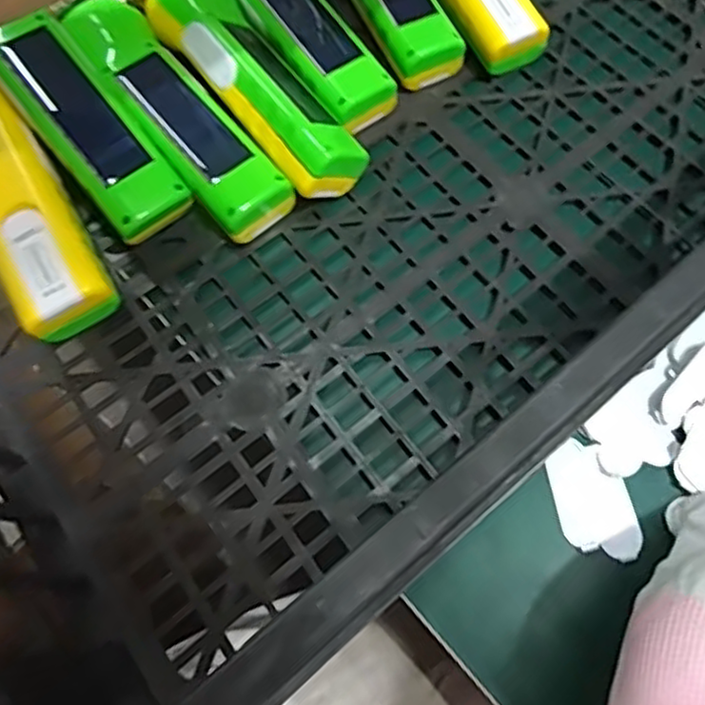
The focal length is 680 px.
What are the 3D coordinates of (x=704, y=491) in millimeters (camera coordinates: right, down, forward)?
(164, 62, 316)

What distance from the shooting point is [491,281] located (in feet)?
1.176

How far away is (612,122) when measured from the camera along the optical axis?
15.22 inches

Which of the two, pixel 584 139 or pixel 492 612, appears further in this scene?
pixel 584 139

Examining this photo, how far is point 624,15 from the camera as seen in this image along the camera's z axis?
0.415m

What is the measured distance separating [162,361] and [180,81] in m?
0.156

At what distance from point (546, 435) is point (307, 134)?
218mm

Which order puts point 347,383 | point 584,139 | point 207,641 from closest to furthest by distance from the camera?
point 207,641
point 347,383
point 584,139

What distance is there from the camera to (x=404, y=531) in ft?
0.642

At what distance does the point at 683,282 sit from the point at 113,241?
29.8 cm

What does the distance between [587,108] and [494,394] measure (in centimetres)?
19.4

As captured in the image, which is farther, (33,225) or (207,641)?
(33,225)

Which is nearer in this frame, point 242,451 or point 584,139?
point 242,451

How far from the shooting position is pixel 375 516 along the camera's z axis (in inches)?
12.74

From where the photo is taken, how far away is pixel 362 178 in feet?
1.275

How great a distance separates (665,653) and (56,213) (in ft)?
1.071

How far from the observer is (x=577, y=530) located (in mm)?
321

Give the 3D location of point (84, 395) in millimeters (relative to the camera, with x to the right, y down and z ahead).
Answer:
(-130, 17, 355)

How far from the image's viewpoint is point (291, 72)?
1.264 feet

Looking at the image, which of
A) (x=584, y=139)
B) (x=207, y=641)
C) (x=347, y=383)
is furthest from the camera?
(x=584, y=139)

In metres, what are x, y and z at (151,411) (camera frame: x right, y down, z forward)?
(-0.095, 0.025, 0.350)

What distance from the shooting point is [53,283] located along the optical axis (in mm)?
337

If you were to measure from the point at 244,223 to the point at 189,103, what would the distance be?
0.258ft
